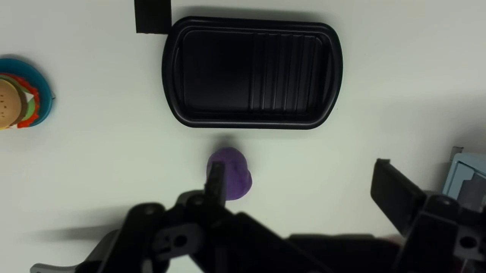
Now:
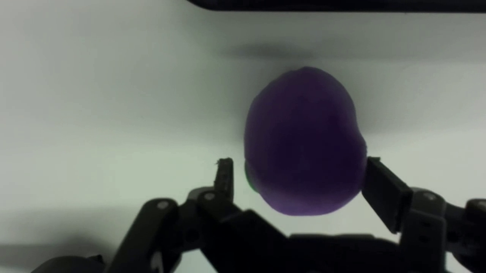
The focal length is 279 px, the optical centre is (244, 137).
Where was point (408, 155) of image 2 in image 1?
[272, 173]
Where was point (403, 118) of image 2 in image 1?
[268, 159]
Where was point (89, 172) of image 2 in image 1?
[133, 188]
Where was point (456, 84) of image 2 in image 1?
[286, 147]
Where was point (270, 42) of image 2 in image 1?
[215, 133]
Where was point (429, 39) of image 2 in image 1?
[274, 131]
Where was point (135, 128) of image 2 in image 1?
[157, 168]
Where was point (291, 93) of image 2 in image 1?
[222, 160]
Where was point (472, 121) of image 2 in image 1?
[293, 159]
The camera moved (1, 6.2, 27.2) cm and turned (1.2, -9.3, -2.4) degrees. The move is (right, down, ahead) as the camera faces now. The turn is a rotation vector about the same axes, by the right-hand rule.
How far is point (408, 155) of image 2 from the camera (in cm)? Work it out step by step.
Match in image 1: (272, 173)
Lens distortion: small
Without the rotation = (272, 173) rotated by (-1.2, 9.3, 2.4) degrees = (317, 182)
Disparity in x = 317 - 408 = -91 px
Pixels from centre = 317 - 244 = 73 px
Depth = (focal length · move right - pixels from centre · move ahead) / disparity = (279 · 1 - 73 · 27.2) / (-91) = (279 - 1985.6) / (-91) = -1706.6 / (-91) = 18.8 cm
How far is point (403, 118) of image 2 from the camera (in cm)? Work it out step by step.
Match in image 1: (268, 159)
Lens distortion: small
Without the rotation = (268, 159) rotated by (-1.2, 9.3, 2.4) degrees = (314, 168)
Disparity in x = 314 - 403 = -89 px
Pixels from centre = 314 - 244 = 70 px
Depth = (focal length · move right - pixels from centre · move ahead) / disparity = (279 · 1 - 70 · 27.2) / (-89) = (279 - 1904) / (-89) = -1625 / (-89) = 18.3 cm
